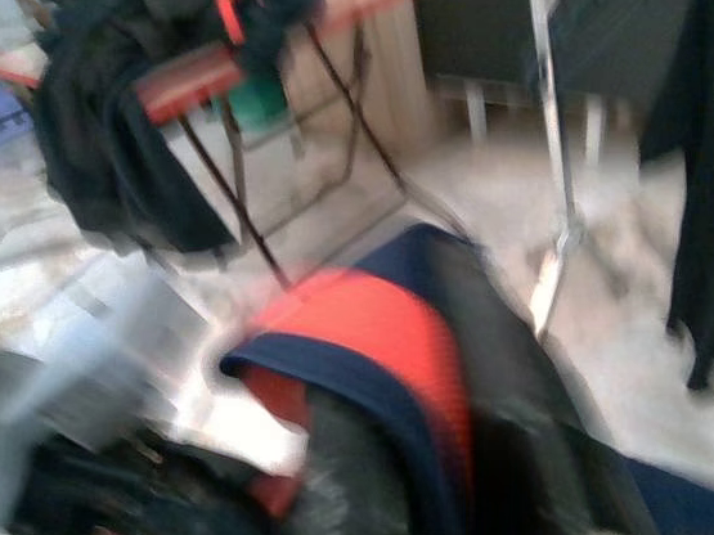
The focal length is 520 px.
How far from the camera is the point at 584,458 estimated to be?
0.062m

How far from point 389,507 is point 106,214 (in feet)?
2.195

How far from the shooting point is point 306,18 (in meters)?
0.624

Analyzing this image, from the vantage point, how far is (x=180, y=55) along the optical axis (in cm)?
59.3

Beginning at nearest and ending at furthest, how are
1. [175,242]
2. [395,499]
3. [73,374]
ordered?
[395,499] < [73,374] < [175,242]

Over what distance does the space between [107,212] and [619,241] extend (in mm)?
1049

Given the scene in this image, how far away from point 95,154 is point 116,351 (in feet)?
1.752

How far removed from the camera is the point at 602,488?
58 millimetres

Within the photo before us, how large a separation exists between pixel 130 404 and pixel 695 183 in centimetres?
64.3

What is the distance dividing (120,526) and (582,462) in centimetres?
16.8

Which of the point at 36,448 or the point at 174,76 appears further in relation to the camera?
the point at 174,76

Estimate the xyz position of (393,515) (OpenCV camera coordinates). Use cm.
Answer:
(0.4, 2.9, 6.0)

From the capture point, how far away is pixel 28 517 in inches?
6.59

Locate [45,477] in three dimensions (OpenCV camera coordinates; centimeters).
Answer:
(-10.0, 6.8, 16.5)

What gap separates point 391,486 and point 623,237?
126.8cm

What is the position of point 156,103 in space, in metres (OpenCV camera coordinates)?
(-0.223, -0.183, 0.575)

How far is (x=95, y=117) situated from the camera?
58.3cm

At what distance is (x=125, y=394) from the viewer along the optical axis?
159 mm

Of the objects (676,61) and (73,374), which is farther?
(676,61)

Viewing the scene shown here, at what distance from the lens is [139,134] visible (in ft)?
1.898

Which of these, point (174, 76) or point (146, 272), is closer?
point (146, 272)

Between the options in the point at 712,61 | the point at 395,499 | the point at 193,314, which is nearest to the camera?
the point at 395,499

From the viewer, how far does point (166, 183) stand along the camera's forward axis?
608 millimetres
